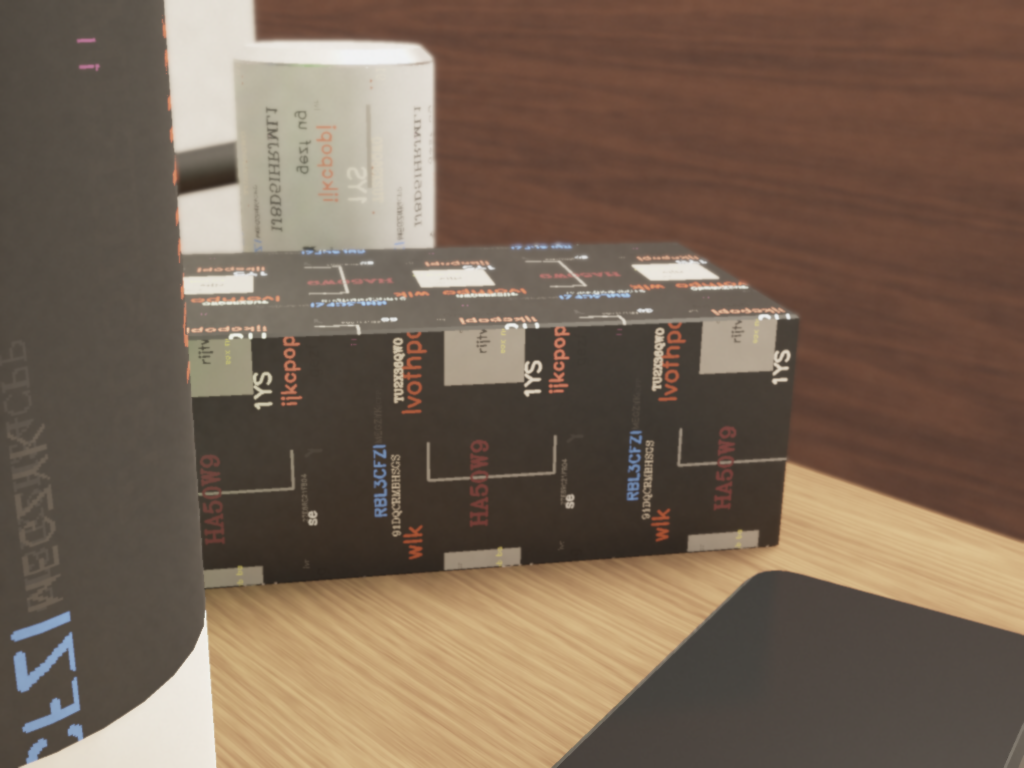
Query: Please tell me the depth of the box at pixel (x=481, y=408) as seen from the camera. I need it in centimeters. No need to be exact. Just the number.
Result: 30
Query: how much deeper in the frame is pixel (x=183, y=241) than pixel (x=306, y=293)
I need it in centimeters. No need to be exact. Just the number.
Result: 301
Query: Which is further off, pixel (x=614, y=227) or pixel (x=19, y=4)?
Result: pixel (x=614, y=227)
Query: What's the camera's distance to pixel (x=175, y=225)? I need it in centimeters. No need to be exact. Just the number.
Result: 18
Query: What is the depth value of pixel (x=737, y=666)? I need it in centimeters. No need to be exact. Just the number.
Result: 25
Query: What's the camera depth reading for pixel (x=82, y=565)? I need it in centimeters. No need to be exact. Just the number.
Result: 16
